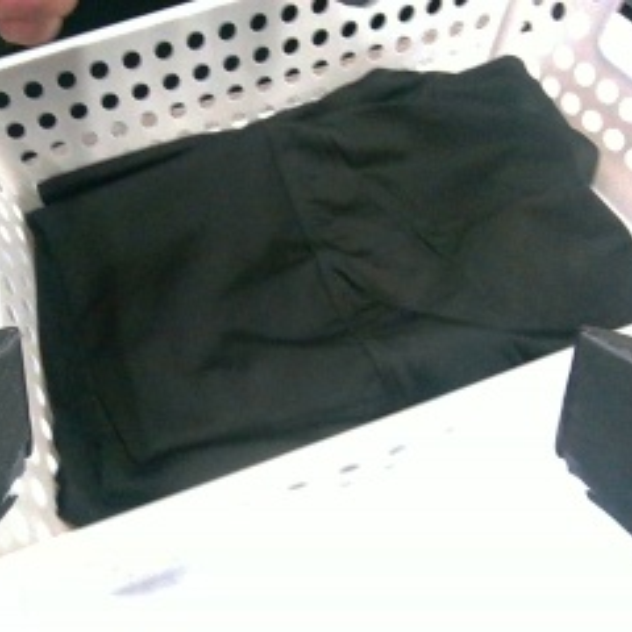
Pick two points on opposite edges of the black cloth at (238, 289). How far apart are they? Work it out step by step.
True span ≈ 25.0 cm
Edge pixels: (45, 360), (597, 159)
Span in pixels = √((597 − 45)² + (360 − 159)²) = 587 px
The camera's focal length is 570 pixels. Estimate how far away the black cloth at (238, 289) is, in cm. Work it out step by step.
Depth = focal length × true span ÷ span in pixels = 570 × 25.0 ÷ 587 = 24.3 cm
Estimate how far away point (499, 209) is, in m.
0.233
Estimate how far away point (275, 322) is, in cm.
23.1
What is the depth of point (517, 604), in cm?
18.0
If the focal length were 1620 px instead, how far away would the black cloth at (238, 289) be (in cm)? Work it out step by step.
Depth = focal length × true span ÷ span in pixels = 1620 × 25.0 ÷ 587 = 69.0 cm
